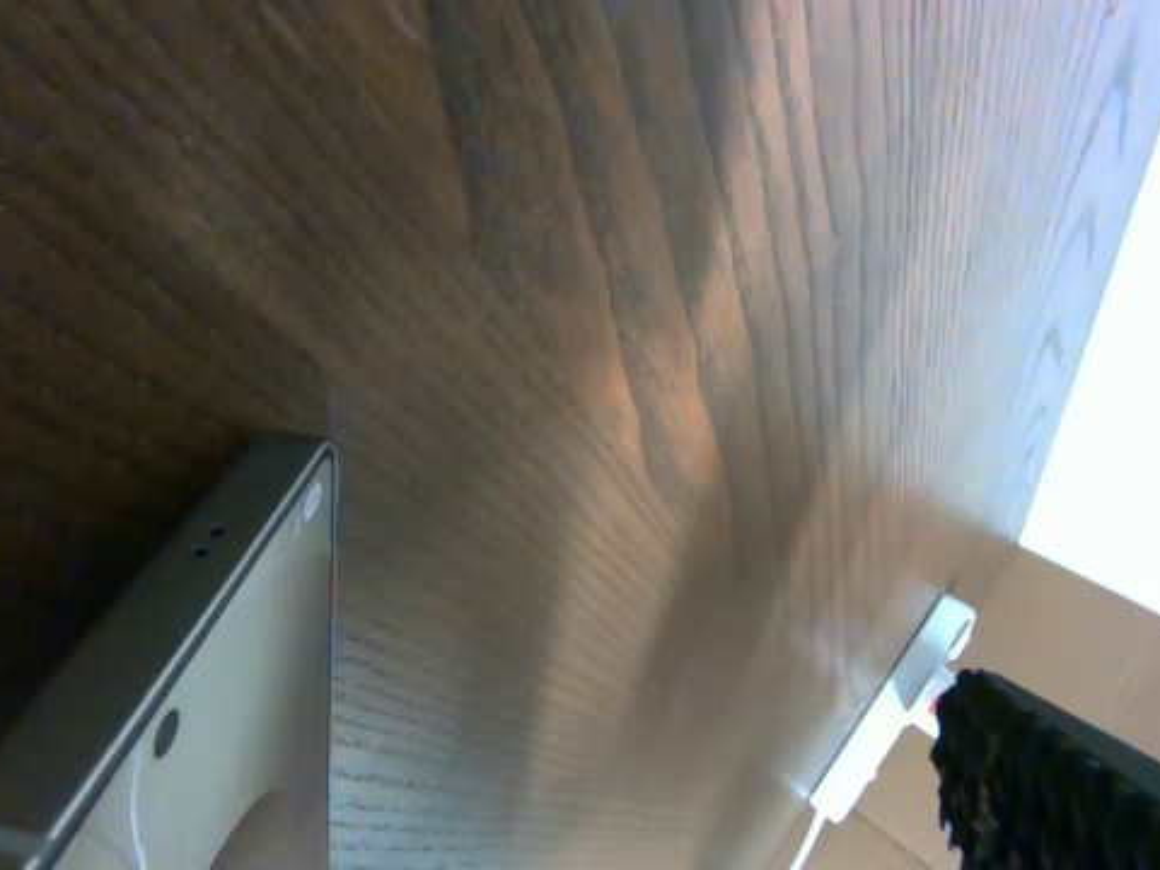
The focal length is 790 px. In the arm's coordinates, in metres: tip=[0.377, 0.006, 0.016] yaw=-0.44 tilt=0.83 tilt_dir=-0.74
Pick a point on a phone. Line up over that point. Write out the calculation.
Phone: at (199, 677)
Going straight down, the gripper lands at: (384, 561)
Gap right in the image ≈ -0.032 m
Gap up in the image ≈ 0.027 m, after correcting for the viewing angle (in raw pixels, the point is below the landing spot)
Image right, in the arm's axes = (cos(yaw), sin(yaw)) = (cos(-0.44), sin(-0.44)) = (0.905, -0.426)
Image up, in the arm's axes = (-sin(yaw), cos(yaw)) = (0.426, 0.905)
Move = gap right * image right + gap up * image up = -0.032 * (0.905, -0.426) + 0.027 * (0.426, 0.905) = (-0.017, 0.038) m
Goal = tip + move = (0.377, 0.006) + (-0.017, 0.038) = (0.360, 0.044) m
Length of the move = sqrt((-0.017)^2 + 0.038^2) = 0.042 m
Lined up to begin with (within 0.02 m)? 0.042 >= 0.02, so no
